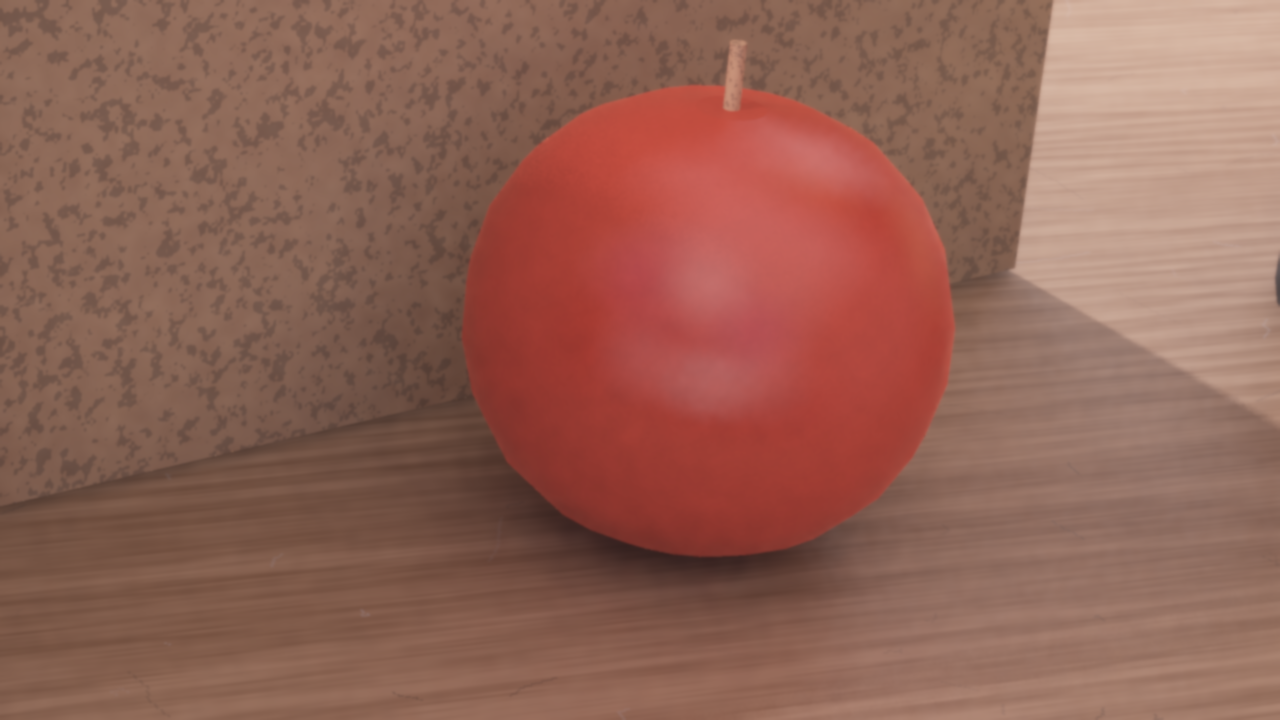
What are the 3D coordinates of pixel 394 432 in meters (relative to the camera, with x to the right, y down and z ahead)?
(-0.039, 0.012, 0.616)

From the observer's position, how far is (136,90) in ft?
1.85

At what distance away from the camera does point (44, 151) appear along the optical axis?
557mm

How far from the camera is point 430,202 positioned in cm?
60.8

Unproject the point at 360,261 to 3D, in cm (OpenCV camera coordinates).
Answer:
(-4.4, -1.5, 60.4)

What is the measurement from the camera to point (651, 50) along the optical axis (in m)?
0.63

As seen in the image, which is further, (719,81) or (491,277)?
(719,81)

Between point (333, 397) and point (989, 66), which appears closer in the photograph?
point (333, 397)

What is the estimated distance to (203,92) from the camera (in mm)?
572

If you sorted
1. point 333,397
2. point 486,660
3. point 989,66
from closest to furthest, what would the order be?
point 486,660
point 333,397
point 989,66

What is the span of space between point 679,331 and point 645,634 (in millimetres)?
46

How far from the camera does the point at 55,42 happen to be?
55.2 centimetres

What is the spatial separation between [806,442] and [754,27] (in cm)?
11.0

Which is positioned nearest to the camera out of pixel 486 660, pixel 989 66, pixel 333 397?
pixel 486 660

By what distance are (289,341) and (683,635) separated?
0.276ft

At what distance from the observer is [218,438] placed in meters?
0.60

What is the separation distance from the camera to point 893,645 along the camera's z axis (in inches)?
22.20

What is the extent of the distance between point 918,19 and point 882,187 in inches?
4.19

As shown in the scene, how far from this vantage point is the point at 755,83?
64.5cm

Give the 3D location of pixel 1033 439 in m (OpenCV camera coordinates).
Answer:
(0.065, 0.013, 0.637)

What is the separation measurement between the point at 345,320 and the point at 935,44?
0.412 feet

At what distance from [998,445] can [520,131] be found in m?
0.09
